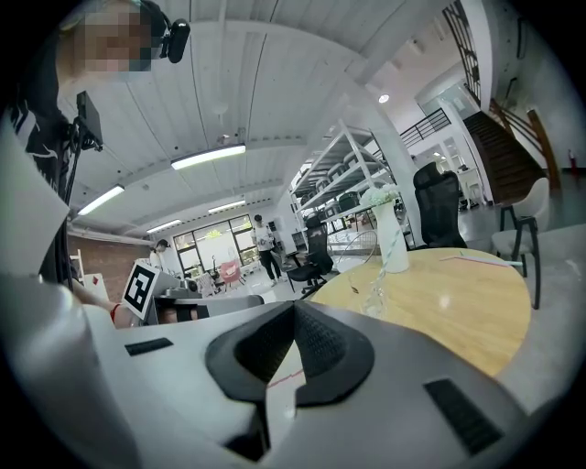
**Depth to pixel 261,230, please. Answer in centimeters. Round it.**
about 307cm

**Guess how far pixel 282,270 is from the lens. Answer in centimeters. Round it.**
about 234cm

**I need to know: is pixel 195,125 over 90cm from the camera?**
yes

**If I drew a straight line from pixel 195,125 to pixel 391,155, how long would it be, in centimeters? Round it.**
about 265cm

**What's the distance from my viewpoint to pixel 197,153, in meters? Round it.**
about 1.64m

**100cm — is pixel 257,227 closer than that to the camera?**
no

